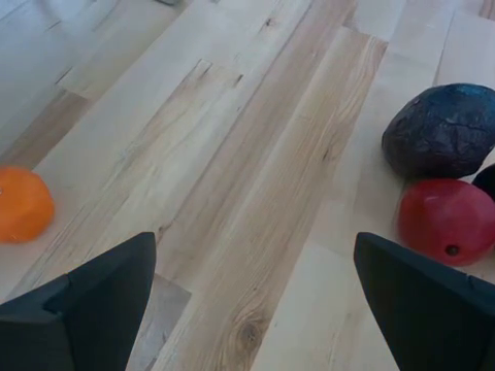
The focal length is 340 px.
Filling the blank in 'the small orange @ x=9, y=204 is to the ___ of the fruit @ x=450, y=222', which word makes it true, left or right?
left

Poking the fruit @ x=450, y=222 so it drifts toward the small orange @ x=9, y=204: left or right side, as the camera sees it?
right

